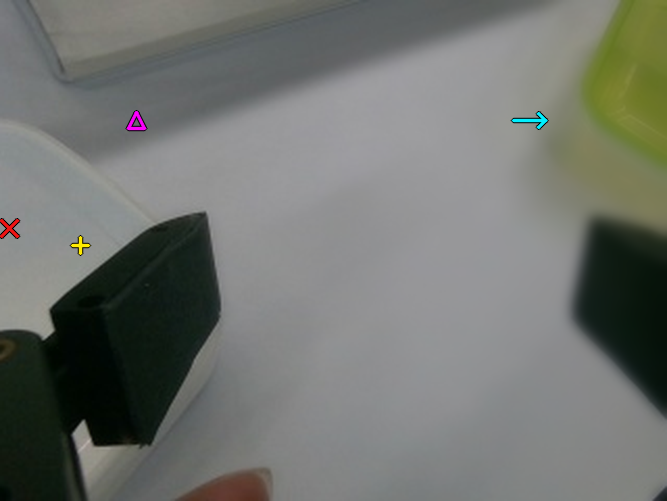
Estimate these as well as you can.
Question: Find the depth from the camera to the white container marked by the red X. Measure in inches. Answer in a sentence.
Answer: The z-distance from the camera to the white container marked by the red X is 7.8in.

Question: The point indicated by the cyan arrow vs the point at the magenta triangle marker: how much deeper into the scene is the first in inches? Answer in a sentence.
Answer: The depth offset of the point indicated by the cyan arrow relative to the point at the magenta triangle marker is 1.8in.

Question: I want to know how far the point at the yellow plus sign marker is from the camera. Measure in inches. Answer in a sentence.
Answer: The range from the camera to the point at the yellow plus sign marker is 7.9in.

